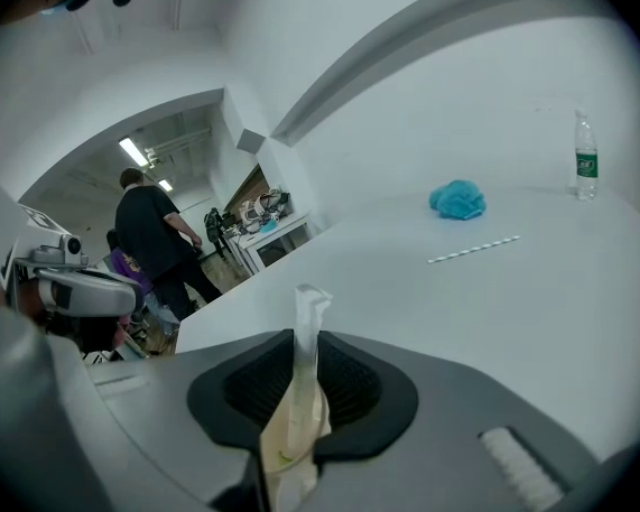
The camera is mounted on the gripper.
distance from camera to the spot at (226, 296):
0.47 metres
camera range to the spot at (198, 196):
4.48 metres
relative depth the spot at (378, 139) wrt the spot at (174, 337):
-0.85 metres
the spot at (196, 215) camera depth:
4.54 metres
